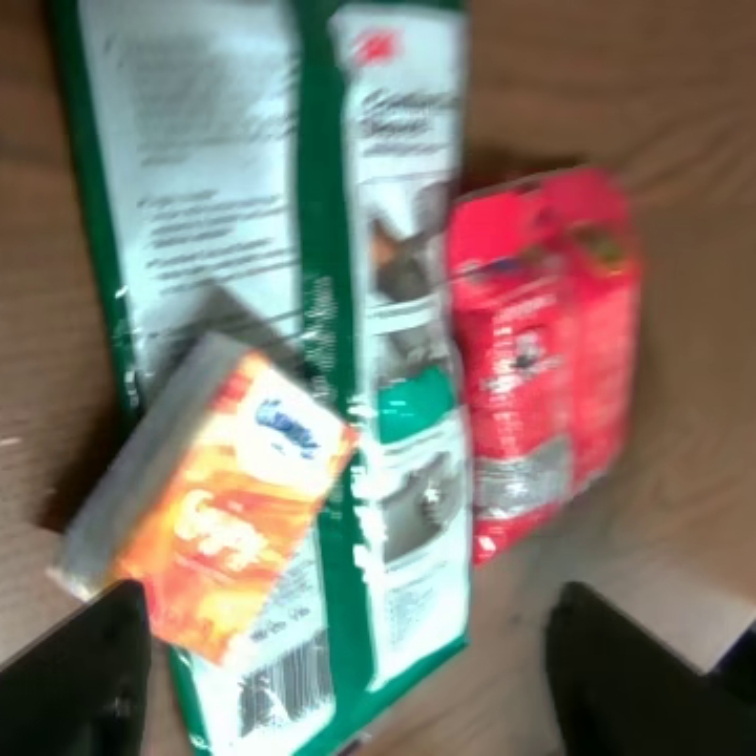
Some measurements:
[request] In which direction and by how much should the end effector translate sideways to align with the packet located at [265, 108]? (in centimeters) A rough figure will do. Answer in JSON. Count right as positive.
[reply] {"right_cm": -2}
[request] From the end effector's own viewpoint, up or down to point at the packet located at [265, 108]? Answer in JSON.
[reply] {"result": "up"}
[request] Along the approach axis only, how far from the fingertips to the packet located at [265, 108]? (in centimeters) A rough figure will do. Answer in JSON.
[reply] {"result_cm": 12}
